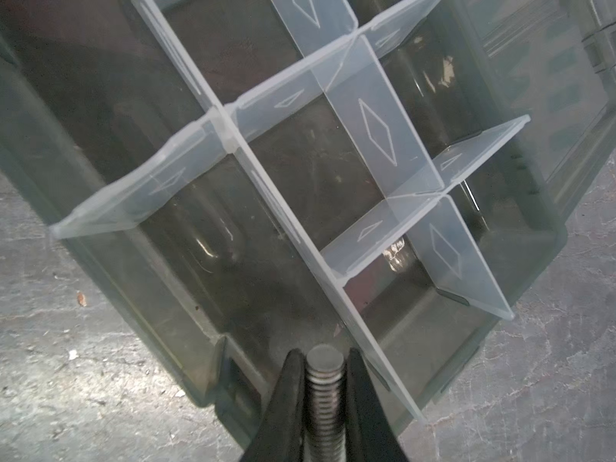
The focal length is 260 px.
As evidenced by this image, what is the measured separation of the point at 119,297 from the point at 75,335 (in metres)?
0.066

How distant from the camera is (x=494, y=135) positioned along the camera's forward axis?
12.9cm

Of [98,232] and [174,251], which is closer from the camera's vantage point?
[98,232]

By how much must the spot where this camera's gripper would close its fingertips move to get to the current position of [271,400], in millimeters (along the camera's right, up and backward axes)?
(-14, 8, 30)

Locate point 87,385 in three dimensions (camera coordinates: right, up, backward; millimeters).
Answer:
(-106, -70, -136)

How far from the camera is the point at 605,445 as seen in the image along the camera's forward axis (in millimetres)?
227

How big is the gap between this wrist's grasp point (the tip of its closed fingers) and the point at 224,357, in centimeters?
5.9

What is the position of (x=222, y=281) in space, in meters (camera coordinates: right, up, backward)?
(-0.045, -0.025, -0.143)

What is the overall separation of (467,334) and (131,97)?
0.205m

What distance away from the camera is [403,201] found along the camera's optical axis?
0.435 feet

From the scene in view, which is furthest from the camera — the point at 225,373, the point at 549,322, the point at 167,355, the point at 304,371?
the point at 549,322

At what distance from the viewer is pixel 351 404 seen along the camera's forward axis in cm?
6.4

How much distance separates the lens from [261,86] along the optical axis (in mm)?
92

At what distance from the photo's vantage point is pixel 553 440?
0.692ft

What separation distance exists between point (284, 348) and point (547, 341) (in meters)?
0.223

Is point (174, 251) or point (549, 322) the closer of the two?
point (174, 251)

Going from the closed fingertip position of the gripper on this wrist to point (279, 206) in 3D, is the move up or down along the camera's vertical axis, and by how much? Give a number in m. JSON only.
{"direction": "up", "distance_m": 0.056}

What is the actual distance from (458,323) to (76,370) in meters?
0.198

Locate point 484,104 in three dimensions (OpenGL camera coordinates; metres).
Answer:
(0.099, 0.066, -0.136)

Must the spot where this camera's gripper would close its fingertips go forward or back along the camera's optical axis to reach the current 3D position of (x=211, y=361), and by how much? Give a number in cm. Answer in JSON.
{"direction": "forward", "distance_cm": 2.7}

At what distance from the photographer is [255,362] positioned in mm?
149

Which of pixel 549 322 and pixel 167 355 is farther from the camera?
pixel 549 322

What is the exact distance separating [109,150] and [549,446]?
0.373 meters

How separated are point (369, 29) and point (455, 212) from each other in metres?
0.082

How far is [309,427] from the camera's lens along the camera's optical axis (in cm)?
6.4

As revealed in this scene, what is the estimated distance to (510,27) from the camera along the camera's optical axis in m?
0.185

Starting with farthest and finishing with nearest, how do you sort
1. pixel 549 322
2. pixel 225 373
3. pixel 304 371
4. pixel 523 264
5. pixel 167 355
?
pixel 549 322 → pixel 523 264 → pixel 225 373 → pixel 167 355 → pixel 304 371
